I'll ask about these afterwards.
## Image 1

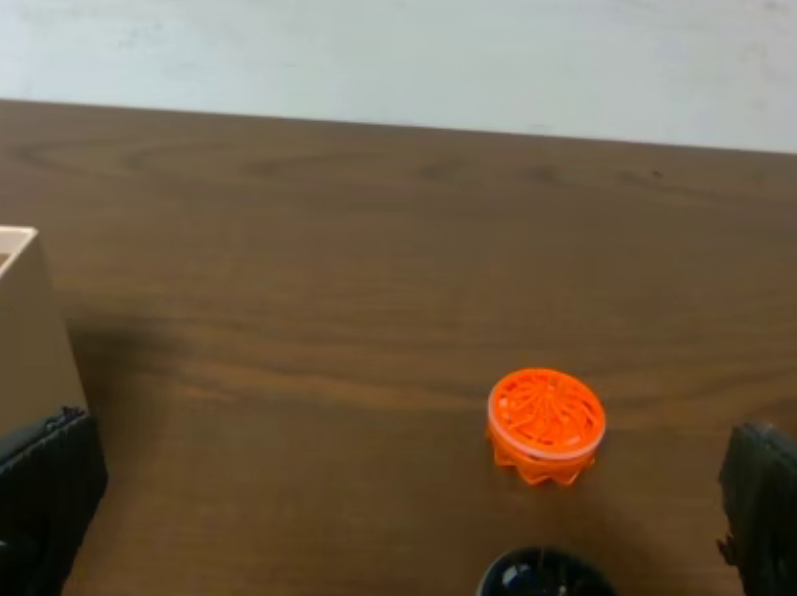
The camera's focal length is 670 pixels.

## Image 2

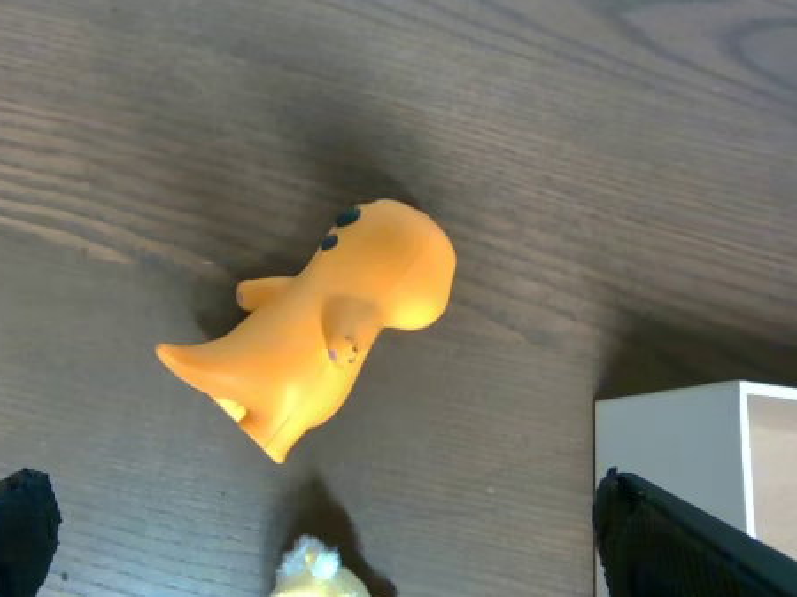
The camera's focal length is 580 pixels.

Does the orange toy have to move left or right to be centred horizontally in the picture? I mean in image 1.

Left.

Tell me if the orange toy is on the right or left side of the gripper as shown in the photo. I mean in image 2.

Left.

